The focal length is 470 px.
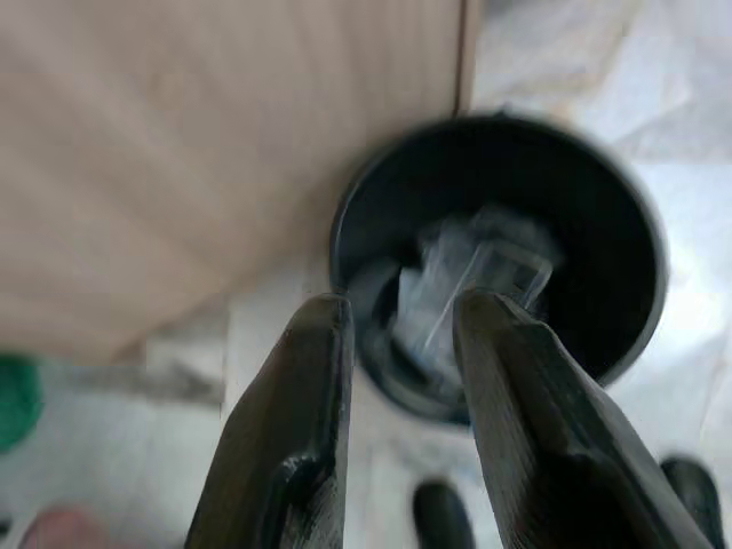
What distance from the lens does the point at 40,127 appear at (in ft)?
0.974

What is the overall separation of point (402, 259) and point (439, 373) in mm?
154

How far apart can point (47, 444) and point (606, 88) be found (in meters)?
1.142

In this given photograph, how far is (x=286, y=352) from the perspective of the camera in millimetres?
71

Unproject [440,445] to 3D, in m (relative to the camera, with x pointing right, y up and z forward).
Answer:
(0.097, -0.238, 0.637)

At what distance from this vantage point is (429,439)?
2.105 ft

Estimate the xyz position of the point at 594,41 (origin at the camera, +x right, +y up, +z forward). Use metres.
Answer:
(0.382, 0.392, 0.793)

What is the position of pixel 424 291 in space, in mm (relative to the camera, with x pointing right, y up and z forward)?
(71, -25, 605)

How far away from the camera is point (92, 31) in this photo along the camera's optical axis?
262mm

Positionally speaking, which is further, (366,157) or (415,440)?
(415,440)

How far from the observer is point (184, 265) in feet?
1.713

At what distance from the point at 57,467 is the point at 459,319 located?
98.2cm

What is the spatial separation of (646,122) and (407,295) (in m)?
0.487

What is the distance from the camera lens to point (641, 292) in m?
0.417

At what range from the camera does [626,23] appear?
2.606 feet

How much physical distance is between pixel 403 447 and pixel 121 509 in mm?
508

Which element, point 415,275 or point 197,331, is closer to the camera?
point 415,275

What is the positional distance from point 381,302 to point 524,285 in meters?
0.174

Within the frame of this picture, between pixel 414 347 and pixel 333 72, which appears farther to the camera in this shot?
pixel 414 347

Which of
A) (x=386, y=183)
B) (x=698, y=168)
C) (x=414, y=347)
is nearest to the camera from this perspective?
(x=386, y=183)

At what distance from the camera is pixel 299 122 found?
0.414m

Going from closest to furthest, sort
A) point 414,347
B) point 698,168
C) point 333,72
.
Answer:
1. point 333,72
2. point 414,347
3. point 698,168

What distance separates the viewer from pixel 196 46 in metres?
0.302
